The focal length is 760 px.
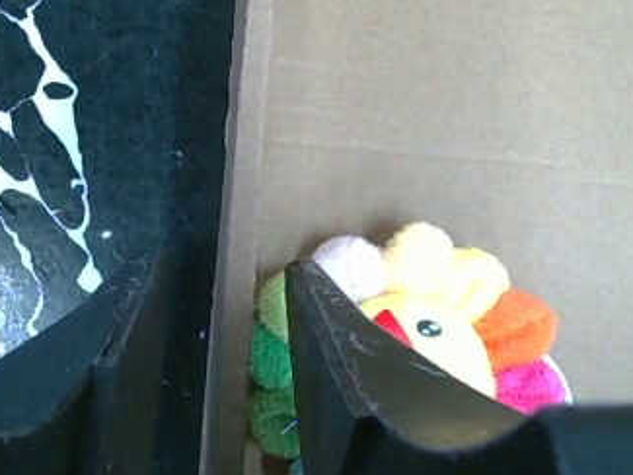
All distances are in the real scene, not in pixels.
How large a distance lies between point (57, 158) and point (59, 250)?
0.022 m

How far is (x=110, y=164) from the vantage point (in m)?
0.182

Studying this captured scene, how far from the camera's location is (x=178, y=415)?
7.22 inches

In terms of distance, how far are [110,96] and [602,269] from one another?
132mm

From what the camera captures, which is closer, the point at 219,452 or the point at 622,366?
the point at 219,452

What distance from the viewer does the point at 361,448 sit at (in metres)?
0.062

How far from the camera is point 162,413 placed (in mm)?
182

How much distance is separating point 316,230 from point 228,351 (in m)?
0.070

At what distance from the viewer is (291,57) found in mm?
188

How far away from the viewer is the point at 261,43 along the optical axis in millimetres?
124

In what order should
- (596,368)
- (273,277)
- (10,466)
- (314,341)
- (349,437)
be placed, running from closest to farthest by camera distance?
(10,466)
(349,437)
(314,341)
(273,277)
(596,368)

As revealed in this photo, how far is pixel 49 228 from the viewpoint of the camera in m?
0.179

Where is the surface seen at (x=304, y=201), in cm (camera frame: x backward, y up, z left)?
(-18.7, 0.9, 0.3)

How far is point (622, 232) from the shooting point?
0.664 ft

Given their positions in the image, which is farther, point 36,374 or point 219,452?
point 219,452

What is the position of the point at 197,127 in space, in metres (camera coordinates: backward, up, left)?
(-0.187, 0.028, 0.030)

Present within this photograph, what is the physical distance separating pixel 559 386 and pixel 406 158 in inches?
2.49

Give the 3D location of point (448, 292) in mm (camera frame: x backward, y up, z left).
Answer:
(-172, -12, -29)

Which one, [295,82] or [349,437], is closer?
[349,437]

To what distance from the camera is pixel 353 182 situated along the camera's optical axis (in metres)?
0.190

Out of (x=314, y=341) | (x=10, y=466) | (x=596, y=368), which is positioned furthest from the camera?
(x=596, y=368)

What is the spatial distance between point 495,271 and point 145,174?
8.5 cm
